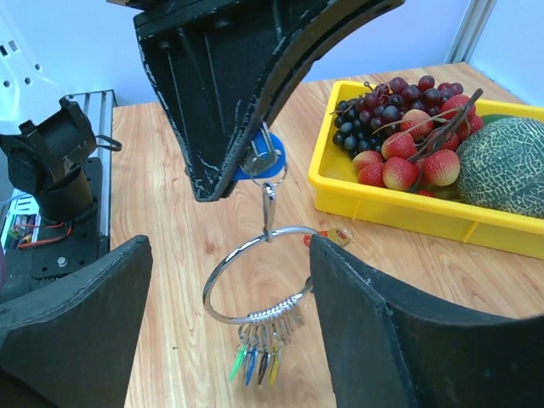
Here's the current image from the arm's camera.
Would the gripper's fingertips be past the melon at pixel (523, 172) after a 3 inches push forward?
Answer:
no
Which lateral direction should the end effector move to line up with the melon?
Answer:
right
